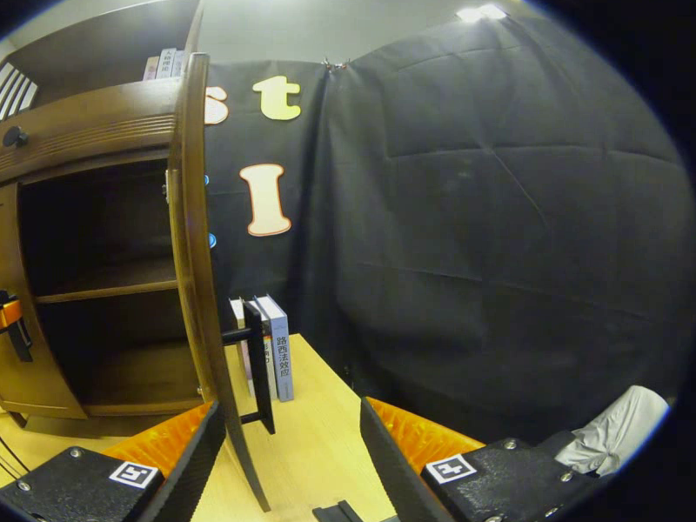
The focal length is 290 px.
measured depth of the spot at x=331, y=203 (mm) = 1051
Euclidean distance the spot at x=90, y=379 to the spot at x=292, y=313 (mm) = 743
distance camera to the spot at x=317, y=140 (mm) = 1071
